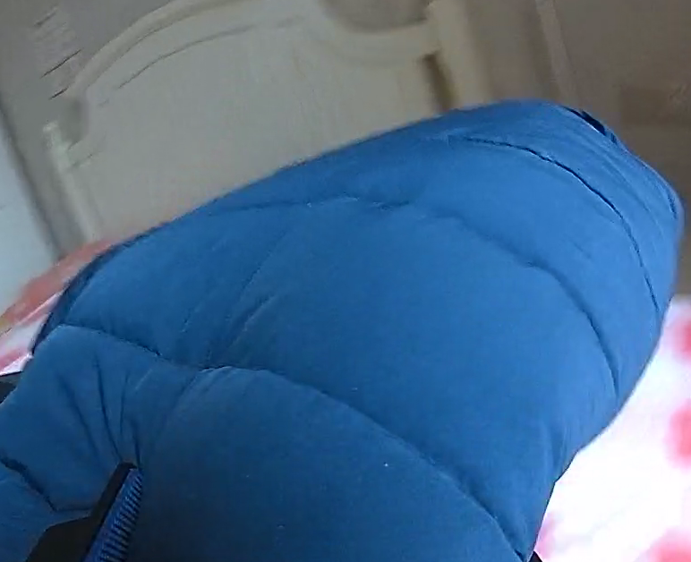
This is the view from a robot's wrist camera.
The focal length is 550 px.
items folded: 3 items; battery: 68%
At what distance from the camera does the white headboard at pixel (260, 59) appear? 1.23 m from the camera.
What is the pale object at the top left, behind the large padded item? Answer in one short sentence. It is the headboard of a bed.
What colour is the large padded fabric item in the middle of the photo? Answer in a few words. It is blue.
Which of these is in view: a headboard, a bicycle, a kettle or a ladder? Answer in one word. Headboard
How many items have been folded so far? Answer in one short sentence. So far, 3 items have been folded.
